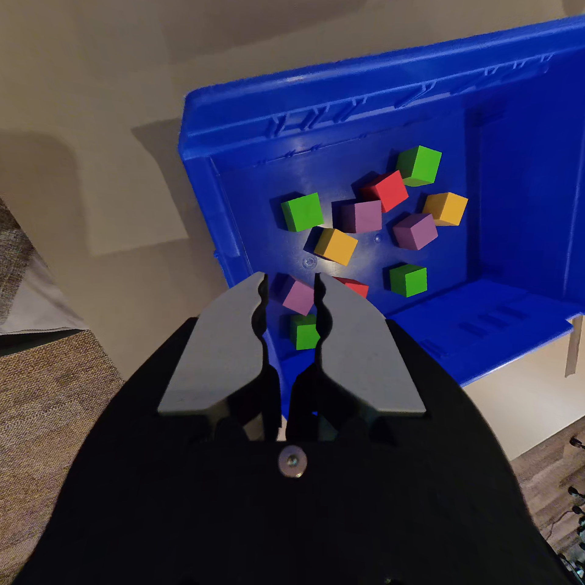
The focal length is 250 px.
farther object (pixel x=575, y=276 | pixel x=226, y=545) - pixel x=575, y=276
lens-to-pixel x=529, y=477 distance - 2.03 m
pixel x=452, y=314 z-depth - 0.26 m
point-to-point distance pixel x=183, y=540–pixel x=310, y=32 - 0.28 m
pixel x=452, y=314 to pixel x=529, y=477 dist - 2.94 m
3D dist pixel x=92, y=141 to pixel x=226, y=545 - 0.23 m
